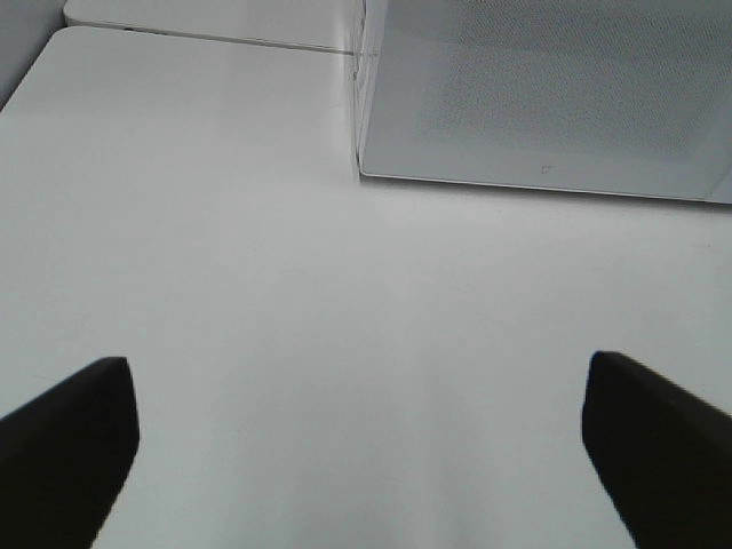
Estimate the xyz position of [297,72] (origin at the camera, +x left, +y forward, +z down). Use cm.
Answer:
(7.7, 65.9, -20.6)

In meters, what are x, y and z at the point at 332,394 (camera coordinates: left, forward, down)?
(0.022, 0.395, 0.101)

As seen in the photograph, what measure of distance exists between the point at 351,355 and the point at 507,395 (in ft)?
0.377

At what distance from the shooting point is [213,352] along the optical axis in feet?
1.338

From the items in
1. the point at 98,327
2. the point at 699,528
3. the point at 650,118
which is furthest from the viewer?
the point at 650,118

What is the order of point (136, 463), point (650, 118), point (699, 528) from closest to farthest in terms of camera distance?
point (699, 528) < point (136, 463) < point (650, 118)

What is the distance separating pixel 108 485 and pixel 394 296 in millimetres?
356

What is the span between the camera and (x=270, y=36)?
2.318 ft

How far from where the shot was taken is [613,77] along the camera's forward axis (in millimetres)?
453

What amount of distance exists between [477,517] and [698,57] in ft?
1.244

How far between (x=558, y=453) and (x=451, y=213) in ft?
0.752

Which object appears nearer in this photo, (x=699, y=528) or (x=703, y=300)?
(x=699, y=528)

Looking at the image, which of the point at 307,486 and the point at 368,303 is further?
the point at 368,303

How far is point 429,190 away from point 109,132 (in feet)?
1.044

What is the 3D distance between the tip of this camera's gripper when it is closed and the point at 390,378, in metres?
0.295

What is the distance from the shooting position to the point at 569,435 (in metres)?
0.391

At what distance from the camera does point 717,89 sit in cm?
46.6

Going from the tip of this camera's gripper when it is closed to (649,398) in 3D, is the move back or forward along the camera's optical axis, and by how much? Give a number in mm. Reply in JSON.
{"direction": "back", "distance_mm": 23}

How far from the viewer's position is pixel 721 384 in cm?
43.0

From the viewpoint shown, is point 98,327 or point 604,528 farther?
point 98,327

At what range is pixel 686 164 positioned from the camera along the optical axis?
522 millimetres

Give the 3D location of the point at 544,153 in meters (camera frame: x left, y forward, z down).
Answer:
(-0.163, 0.511, -0.086)

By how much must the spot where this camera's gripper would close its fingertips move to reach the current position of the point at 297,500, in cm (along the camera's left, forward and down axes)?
(4.0, 22.6, 12.1)

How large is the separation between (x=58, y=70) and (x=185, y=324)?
0.373 m

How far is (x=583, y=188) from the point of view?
0.543m

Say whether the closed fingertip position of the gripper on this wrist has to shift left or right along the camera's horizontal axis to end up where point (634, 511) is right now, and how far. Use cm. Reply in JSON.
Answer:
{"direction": "right", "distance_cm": 5.0}

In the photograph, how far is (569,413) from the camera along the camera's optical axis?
40.2 cm
